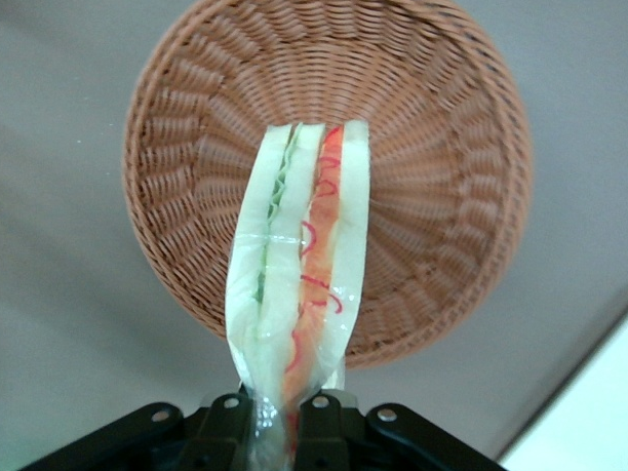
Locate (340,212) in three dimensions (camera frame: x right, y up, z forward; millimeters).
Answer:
(10, 8, 149)

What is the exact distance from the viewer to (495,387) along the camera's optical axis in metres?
0.370

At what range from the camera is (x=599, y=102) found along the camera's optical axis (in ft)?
0.955

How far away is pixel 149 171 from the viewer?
30.9 centimetres

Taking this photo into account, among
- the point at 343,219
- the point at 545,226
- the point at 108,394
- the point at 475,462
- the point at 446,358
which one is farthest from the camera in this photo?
the point at 108,394

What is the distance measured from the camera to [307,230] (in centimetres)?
14.7

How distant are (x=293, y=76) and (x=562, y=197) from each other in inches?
9.13

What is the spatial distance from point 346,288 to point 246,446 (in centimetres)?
5.7

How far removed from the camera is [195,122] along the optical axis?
12.63 inches

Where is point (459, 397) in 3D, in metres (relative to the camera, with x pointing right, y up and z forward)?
(0.140, -0.157, 0.378)

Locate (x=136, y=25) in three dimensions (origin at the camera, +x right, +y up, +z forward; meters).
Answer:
(-0.142, 0.168, 0.321)

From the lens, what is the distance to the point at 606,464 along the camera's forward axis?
0.376 metres

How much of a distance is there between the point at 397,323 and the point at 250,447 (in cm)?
22.3

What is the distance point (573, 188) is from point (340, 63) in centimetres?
20.6

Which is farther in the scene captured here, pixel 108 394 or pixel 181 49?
pixel 108 394

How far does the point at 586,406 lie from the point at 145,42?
50.2 centimetres

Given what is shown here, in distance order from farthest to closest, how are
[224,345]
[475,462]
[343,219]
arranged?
[224,345] > [343,219] > [475,462]

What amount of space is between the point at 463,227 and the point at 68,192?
353mm

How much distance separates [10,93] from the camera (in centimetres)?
35.3

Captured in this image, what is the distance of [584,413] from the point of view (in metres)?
0.363

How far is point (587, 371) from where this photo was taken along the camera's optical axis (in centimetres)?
35.1

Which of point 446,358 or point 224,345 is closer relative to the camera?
point 446,358

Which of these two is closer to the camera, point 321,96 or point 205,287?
point 321,96
